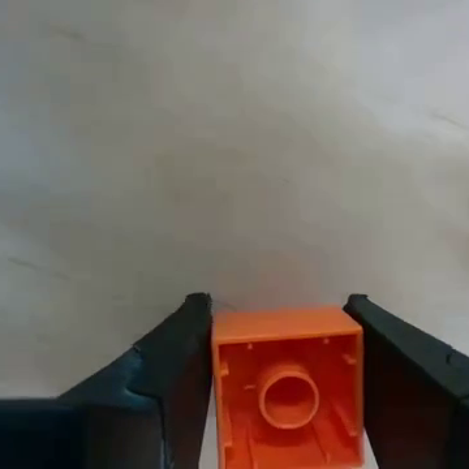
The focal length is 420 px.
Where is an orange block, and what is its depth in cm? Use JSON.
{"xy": [287, 352], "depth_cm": 8.8}
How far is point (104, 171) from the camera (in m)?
0.107
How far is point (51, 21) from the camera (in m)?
0.101
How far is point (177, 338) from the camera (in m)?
0.079
